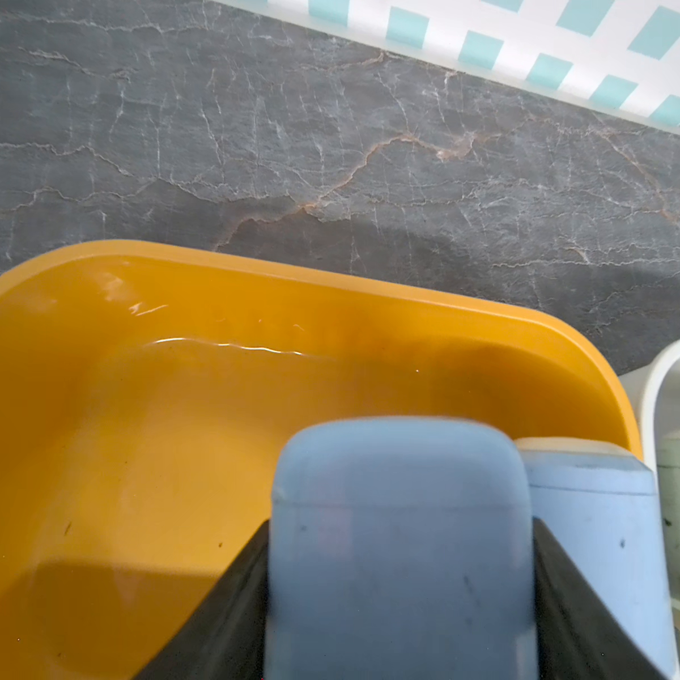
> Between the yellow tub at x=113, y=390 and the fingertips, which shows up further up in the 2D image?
the yellow tub at x=113, y=390
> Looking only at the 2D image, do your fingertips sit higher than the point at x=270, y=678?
yes
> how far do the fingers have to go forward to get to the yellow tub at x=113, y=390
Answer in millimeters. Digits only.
82
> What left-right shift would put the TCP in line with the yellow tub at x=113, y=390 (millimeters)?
left 130
